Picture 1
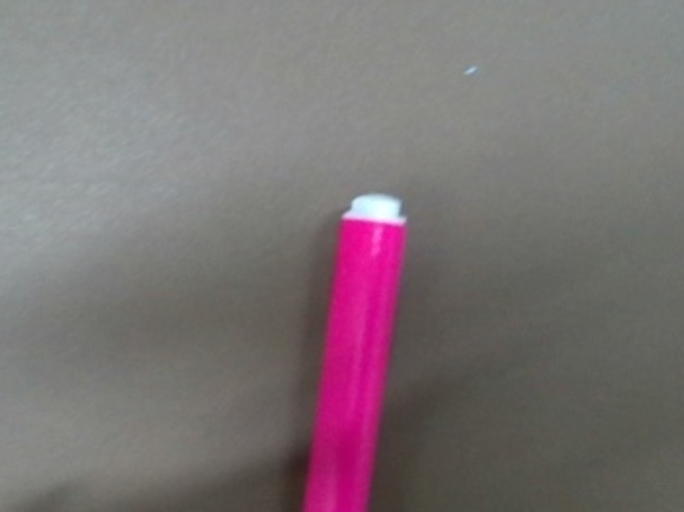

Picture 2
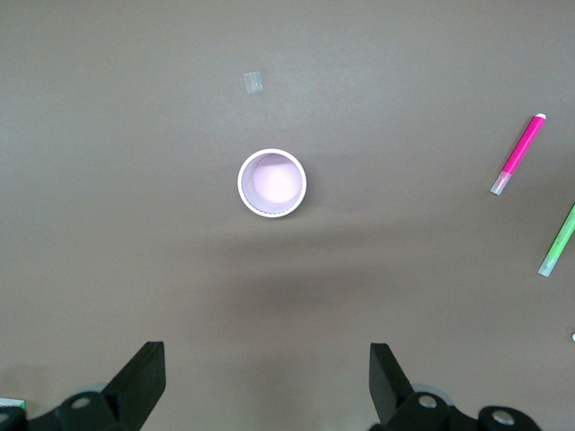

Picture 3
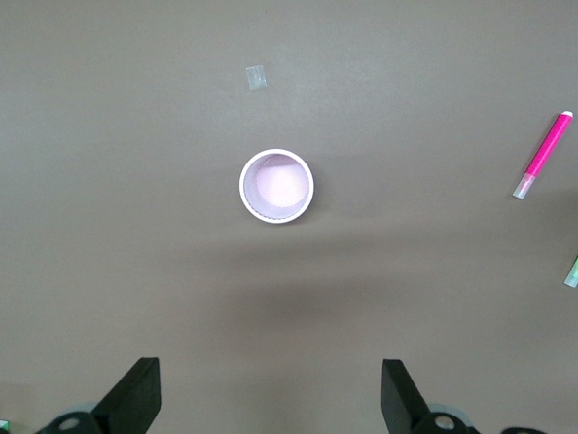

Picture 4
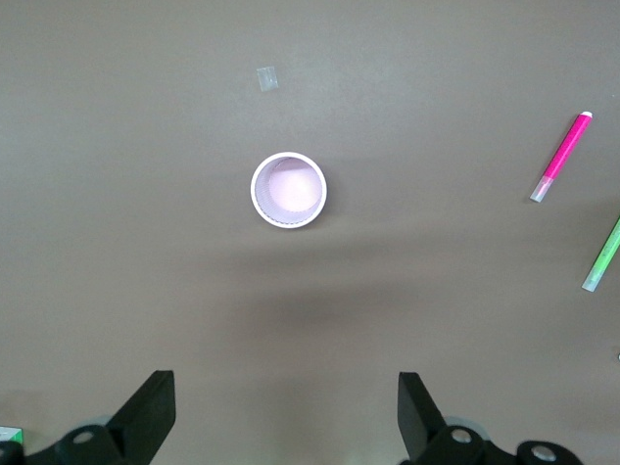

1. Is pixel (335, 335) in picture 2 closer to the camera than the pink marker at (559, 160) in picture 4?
No
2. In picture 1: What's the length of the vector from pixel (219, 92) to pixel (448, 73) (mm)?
57 millimeters
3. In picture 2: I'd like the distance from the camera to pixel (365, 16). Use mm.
504 millimeters
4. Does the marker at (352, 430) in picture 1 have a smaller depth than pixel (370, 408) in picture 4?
Yes
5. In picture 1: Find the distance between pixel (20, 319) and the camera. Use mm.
173 millimeters
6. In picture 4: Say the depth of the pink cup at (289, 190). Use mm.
543 millimeters
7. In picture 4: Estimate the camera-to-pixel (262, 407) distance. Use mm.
618 millimeters
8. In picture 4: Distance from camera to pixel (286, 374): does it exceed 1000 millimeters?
No
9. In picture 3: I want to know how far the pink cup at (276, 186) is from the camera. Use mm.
551 millimeters
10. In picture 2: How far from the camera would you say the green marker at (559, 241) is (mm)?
546 millimeters
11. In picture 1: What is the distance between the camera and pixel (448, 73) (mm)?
194 millimeters
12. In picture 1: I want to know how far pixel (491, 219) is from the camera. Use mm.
198 millimeters
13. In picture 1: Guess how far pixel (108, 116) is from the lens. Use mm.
176 millimeters
